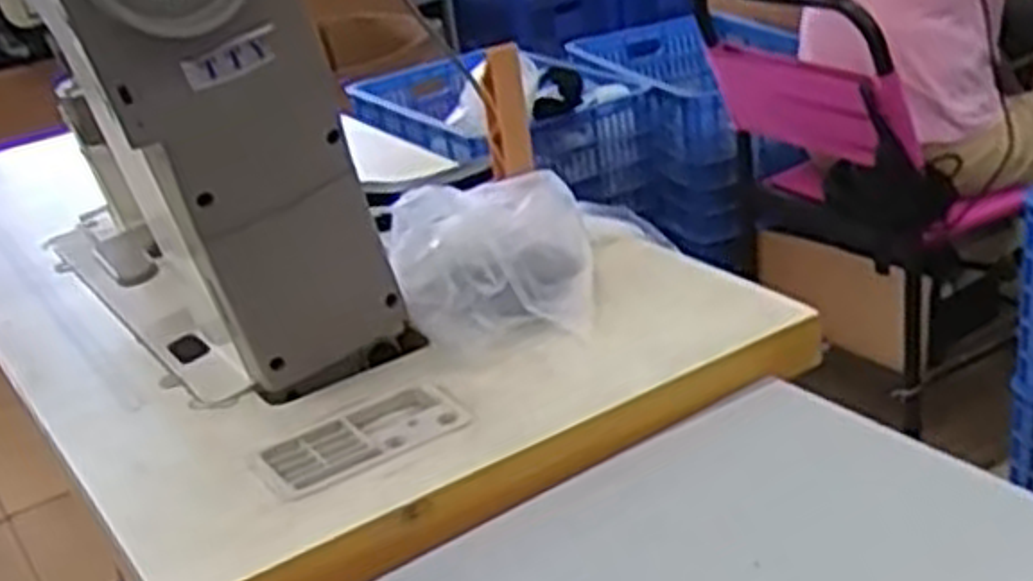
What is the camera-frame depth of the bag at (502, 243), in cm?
102.9
